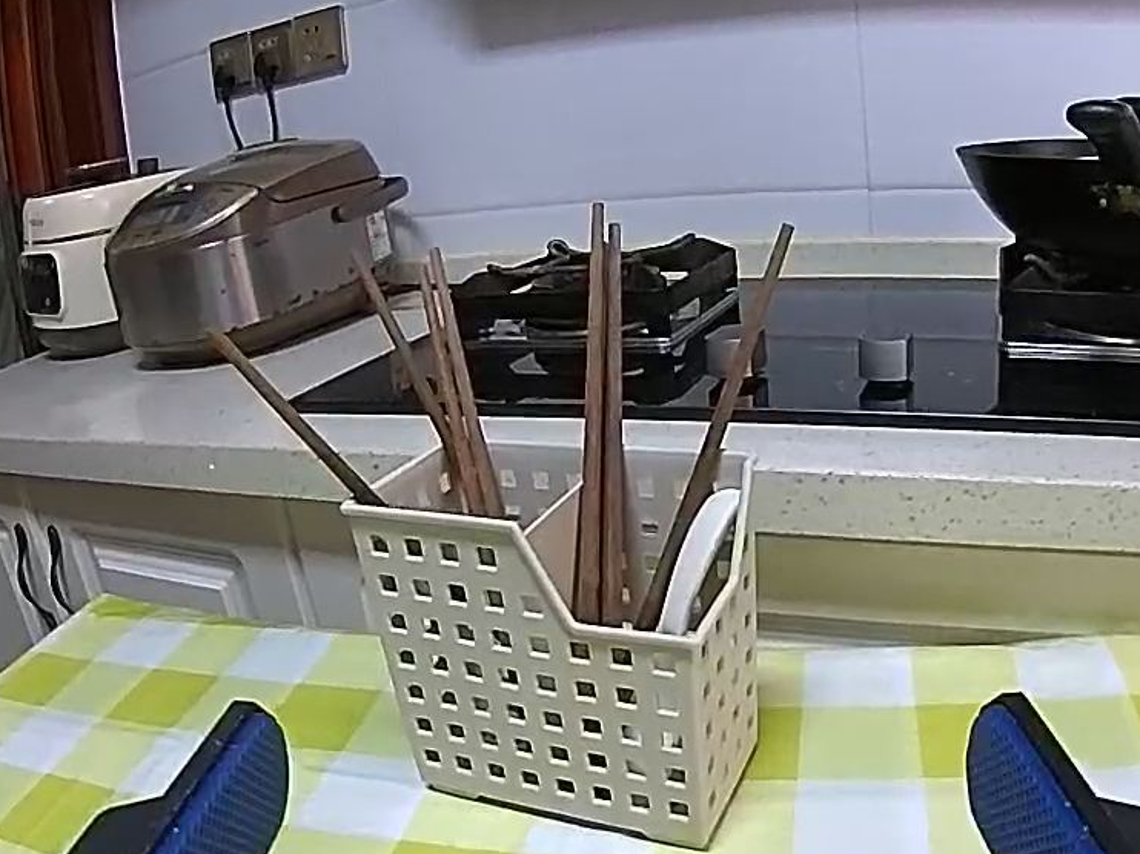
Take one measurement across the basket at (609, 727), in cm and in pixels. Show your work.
Physical size ≈ 16.2 cm
Opposite edges: (550, 446), (550, 814)
Size in pixels = 814 - 446 = 368 px
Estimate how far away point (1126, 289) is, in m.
0.612
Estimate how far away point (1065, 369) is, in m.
0.610
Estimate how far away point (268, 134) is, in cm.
125.7
